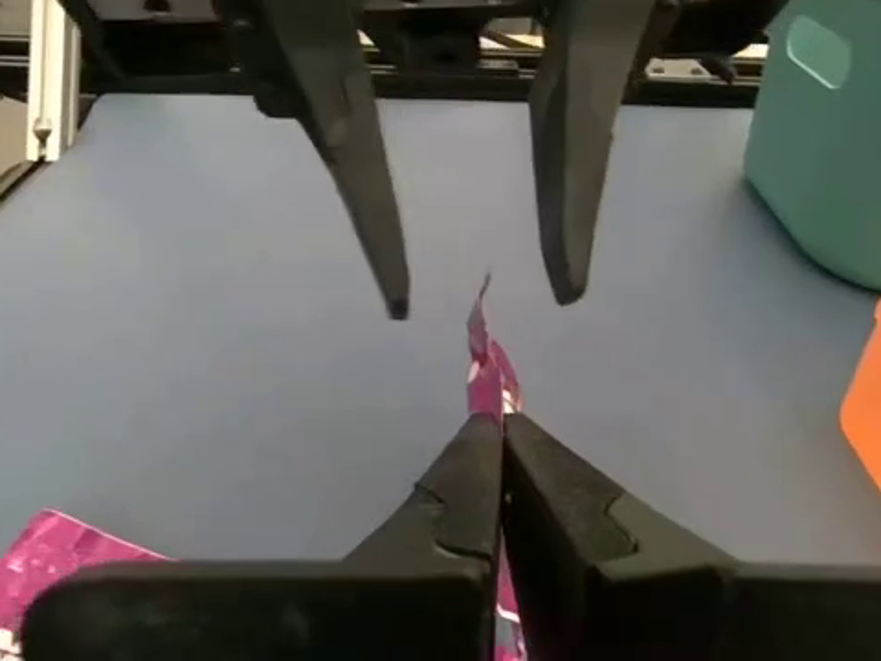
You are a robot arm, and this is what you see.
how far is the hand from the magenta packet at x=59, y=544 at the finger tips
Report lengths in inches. 5.4 inches
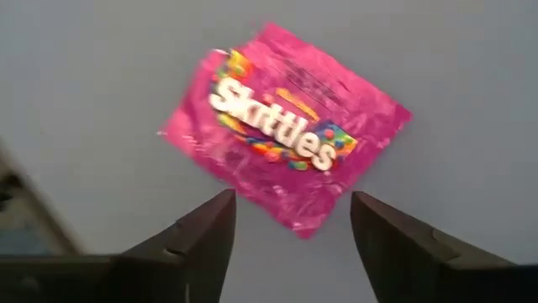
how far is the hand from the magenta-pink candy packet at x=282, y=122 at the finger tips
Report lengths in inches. 1.4 inches
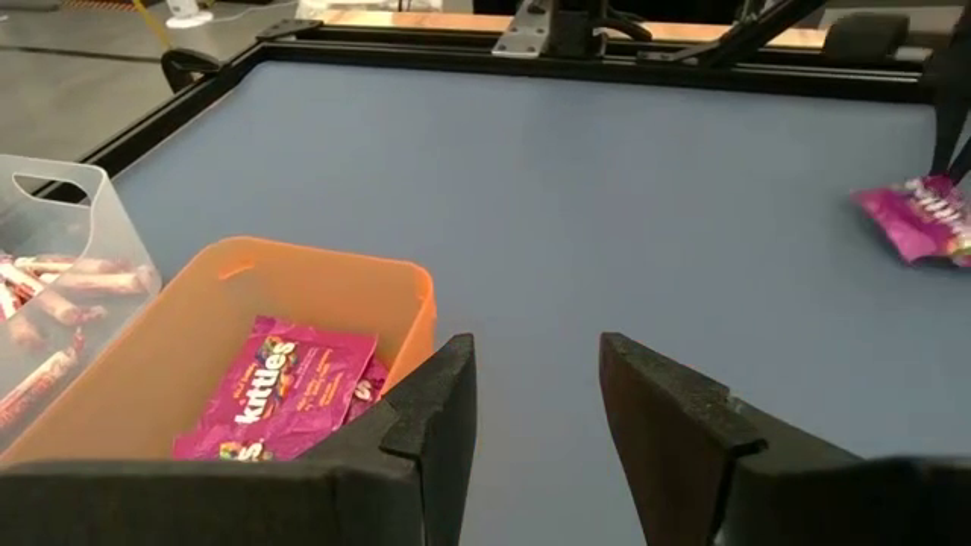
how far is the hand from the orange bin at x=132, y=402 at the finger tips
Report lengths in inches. 8.0 inches
